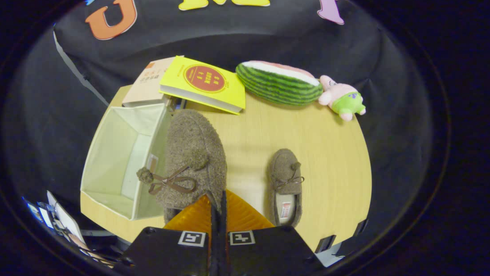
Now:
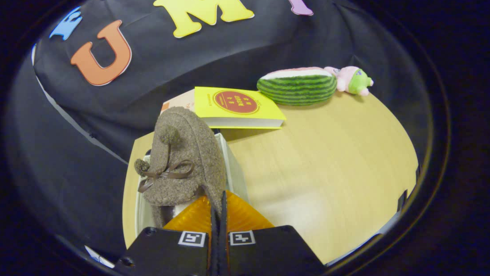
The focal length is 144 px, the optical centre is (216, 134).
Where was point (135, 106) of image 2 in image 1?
[127, 61]
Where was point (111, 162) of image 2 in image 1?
[95, 102]
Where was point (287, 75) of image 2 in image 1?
[264, 68]
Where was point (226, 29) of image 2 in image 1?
[233, 10]
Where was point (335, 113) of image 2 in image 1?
[302, 121]
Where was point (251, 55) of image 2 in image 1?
[248, 39]
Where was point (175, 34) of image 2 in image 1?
[180, 6]
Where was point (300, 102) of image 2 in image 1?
[268, 97]
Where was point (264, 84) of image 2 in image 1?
[240, 70]
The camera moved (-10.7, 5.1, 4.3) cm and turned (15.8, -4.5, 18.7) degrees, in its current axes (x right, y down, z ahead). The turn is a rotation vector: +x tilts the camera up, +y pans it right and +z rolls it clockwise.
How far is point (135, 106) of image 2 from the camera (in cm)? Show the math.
In image 1: (127, 61)
Lens distortion: too large to triangulate
Estimated depth ≈ 61.5 cm
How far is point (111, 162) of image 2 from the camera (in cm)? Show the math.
In image 1: (95, 102)
Lens distortion: too large to triangulate
Estimated depth ≈ 71.3 cm
